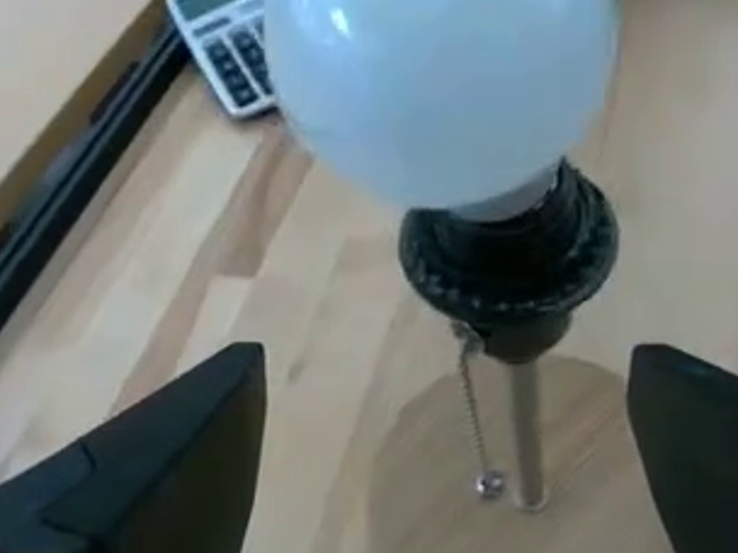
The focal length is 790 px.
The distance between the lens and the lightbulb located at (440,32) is 117 millimeters.
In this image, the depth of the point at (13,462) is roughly 434 millimeters.
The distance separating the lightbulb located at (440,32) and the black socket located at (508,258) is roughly 79 millimeters.
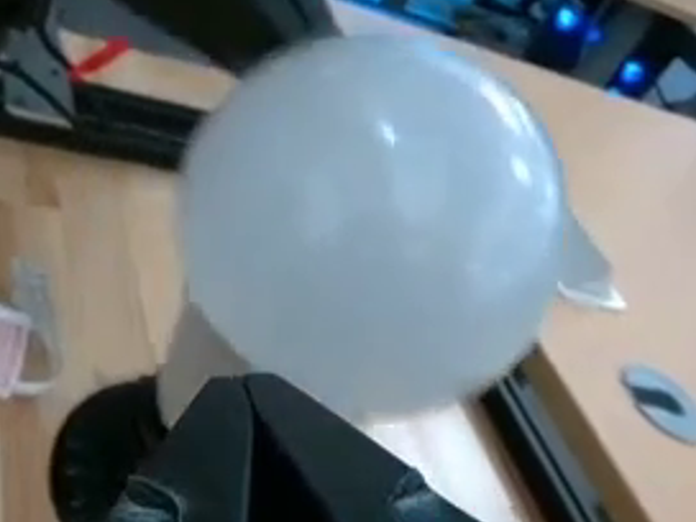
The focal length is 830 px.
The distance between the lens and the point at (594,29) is 3021 millimeters.
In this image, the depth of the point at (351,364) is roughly 117 millimeters.
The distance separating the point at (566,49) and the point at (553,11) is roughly 260 millimeters.
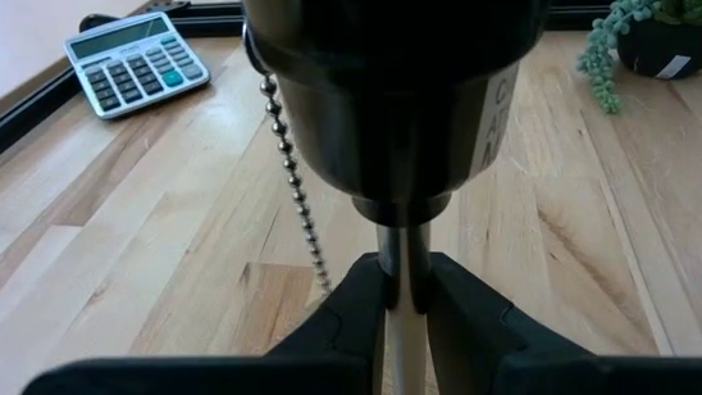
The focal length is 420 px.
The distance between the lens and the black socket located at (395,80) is 54 millimeters.
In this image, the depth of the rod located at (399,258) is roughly 86 millimeters.
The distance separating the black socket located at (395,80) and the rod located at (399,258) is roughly 43 millimeters.
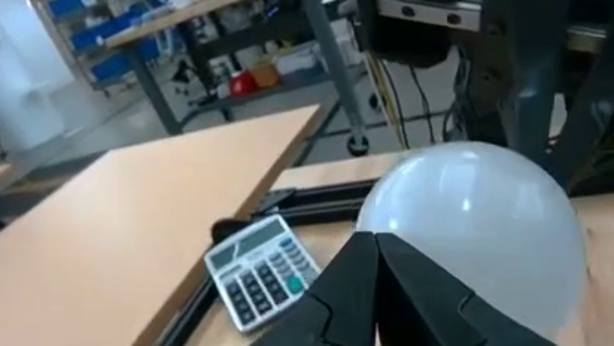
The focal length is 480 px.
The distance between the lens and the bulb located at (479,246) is 110 millimeters.
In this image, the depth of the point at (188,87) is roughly 3554 millimeters.
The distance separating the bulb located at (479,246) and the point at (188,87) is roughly 3616 millimeters.
